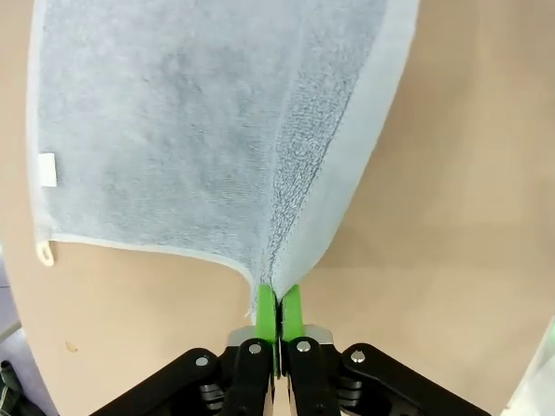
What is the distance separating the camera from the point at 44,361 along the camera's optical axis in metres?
0.360

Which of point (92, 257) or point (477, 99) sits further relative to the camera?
point (92, 257)

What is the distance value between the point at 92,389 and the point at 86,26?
41.4cm

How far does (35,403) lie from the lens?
1986 millimetres

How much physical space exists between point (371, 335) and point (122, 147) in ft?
0.815

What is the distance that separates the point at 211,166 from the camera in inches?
9.35

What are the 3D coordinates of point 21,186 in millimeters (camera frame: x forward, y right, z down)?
(283, -268, -25)

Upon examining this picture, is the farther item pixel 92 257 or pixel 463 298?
pixel 92 257

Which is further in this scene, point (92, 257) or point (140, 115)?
point (92, 257)

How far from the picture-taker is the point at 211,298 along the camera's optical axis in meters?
0.268

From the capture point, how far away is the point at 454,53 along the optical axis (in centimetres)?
18.7

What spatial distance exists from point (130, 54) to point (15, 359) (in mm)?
2861

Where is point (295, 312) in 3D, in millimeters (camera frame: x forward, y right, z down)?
(127, 7, 40)

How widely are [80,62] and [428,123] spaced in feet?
0.904

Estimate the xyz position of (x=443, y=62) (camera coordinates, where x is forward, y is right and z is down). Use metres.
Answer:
(0.190, 0.109, -0.096)

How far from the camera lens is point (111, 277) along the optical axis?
284mm

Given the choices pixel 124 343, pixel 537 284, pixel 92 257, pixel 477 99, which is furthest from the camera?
pixel 124 343

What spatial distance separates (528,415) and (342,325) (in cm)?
47.4

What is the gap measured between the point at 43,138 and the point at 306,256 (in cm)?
27.3

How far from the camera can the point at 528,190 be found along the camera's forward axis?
0.652ft

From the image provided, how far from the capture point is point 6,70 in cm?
25.3

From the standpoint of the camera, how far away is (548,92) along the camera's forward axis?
0.580 ft

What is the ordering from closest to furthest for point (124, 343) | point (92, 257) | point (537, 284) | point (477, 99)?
point (477, 99)
point (537, 284)
point (92, 257)
point (124, 343)
